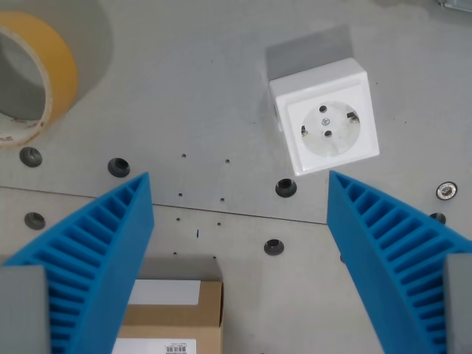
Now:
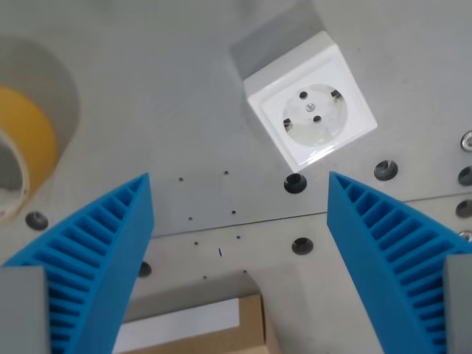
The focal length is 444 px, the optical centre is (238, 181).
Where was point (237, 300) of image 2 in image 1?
[199, 282]
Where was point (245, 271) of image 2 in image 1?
[214, 257]
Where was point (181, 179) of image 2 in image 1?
[183, 155]
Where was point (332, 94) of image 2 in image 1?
[348, 115]
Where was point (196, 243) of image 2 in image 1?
[178, 219]
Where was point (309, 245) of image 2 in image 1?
[279, 248]
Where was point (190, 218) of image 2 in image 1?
[180, 194]
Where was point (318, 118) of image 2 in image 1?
[329, 133]
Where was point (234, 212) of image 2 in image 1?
[222, 200]
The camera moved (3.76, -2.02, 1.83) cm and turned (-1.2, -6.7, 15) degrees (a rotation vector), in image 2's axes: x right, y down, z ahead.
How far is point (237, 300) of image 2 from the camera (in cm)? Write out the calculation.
Match in image 1: (199, 282)
Lens distortion: small
With the camera's turn undone = (199, 282) rotated by (1.2, 6.7, -15) degrees = (277, 272)
Parallax in x = 277 - 237 = 40 px
Pixels from centre = 277 - 238 = 39 px
Depth = (focal length · move right - pixels from centre · move ahead) / parallax = (444 · 3.76 - 39 · 1.83) / 40 = (1669.44 - 71.37) / 40 = 1598.07 / 40 = 40.0 cm
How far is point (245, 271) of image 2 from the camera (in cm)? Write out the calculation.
Match in image 1: (214, 257)
Lens distortion: small
With the camera's turn undone = (214, 257) rotated by (1.2, 6.7, -15) degrees = (285, 245)
Parallax in x = 285 - 245 = 40 px
Pixels from centre = 285 - 238 = 47 px
Depth = (focal length · move right - pixels from centre · move ahead) / parallax = (444 · 3.76 - 47 · 1.83) / 40 = (1669.44 - 86.01) / 40 = 1583.43 / 40 = 39.6 cm
